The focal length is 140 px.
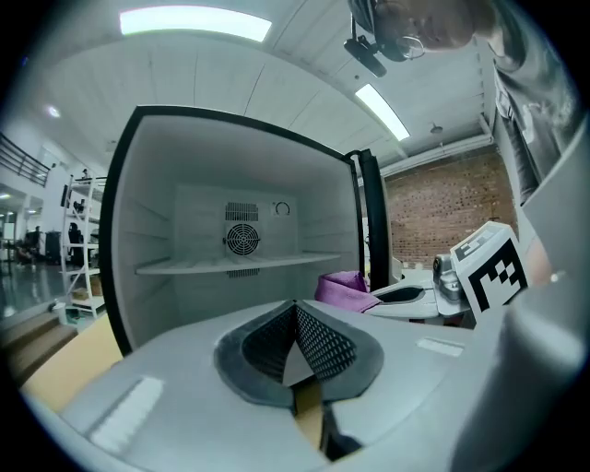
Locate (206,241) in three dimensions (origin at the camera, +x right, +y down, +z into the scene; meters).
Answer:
(-0.217, 0.021, 0.312)

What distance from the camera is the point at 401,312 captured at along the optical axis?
106mm

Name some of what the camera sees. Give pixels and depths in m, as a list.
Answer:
- round fan grille (241, 240): 0.346 m

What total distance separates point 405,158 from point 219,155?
11.413 feet

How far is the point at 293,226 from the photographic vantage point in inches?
17.11

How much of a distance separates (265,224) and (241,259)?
11.9 centimetres

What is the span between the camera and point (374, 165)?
250mm

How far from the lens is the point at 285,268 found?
41.4 cm

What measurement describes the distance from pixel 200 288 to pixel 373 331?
1.197 ft

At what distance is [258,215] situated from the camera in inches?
15.14

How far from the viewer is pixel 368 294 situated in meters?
0.15

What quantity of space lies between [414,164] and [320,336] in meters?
3.50

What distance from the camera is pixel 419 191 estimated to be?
2240mm

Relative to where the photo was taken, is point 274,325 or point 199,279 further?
point 199,279

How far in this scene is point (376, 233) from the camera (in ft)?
0.81

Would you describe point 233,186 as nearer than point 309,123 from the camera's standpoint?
Yes

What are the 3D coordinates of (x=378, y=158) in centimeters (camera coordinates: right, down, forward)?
(187.5, -169.3, 261.5)
